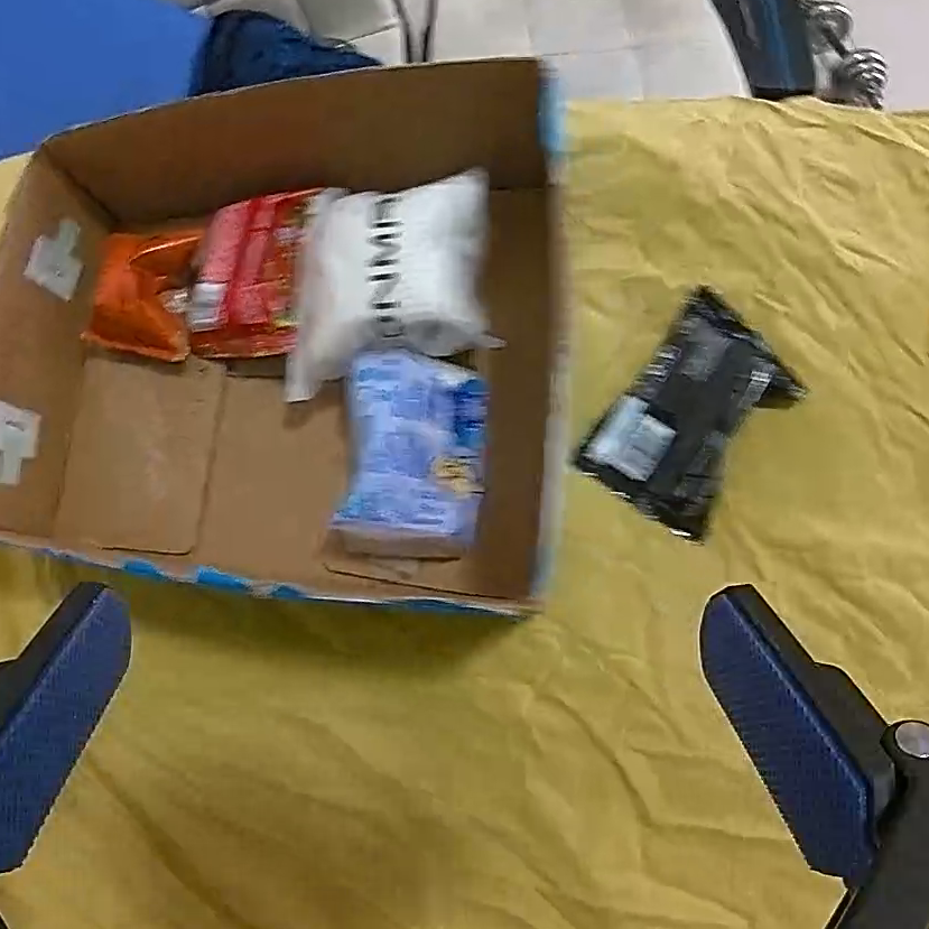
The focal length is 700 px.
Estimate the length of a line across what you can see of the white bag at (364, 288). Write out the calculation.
Real span: about 10.0 cm
Opposite edges: (294, 298), (482, 273)
Apparent span = sqrt((482 - 294)^2 + (298 - 273)^2) = 190 px
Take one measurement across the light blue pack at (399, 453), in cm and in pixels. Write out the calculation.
Real span: about 6.8 cm
Opposite edges: (351, 448), (485, 463)
Apparent span = sqrt((485 - 351)^2 + (463 - 448)^2) = 135 px
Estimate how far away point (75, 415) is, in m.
0.430
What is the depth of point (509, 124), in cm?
34.5
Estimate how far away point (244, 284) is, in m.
0.376
